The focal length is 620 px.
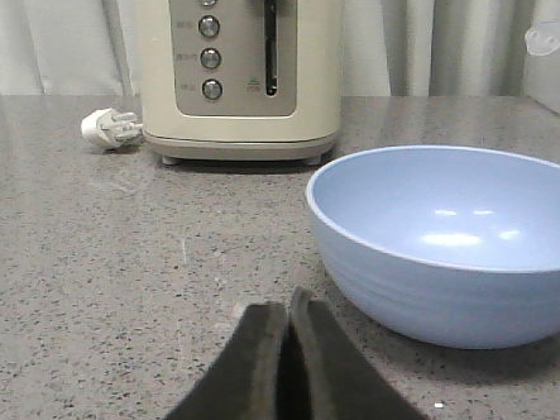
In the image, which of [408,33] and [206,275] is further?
[408,33]

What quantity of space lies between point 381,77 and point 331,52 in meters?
0.262

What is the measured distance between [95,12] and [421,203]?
0.464m

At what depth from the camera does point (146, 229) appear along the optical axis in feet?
1.207

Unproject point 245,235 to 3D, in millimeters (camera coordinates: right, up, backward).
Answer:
(-20, -15, -359)

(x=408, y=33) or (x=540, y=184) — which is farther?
(x=408, y=33)

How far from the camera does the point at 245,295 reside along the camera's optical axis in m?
0.300

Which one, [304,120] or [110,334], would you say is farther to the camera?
[304,120]

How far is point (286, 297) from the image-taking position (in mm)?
297

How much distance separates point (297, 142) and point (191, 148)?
76mm

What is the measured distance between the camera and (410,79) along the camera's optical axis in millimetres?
677

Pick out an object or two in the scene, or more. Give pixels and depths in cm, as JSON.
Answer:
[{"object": "cream toaster", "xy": [237, 37], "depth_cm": 40.6}]

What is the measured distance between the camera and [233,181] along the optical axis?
43.8 cm

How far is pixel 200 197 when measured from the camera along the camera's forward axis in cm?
41.2

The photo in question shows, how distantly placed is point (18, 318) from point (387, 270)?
16.9cm

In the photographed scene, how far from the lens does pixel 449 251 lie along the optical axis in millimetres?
320

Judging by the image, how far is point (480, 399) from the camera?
0.760ft

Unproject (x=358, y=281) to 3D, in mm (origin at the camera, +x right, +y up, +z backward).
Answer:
(30, -27, -238)
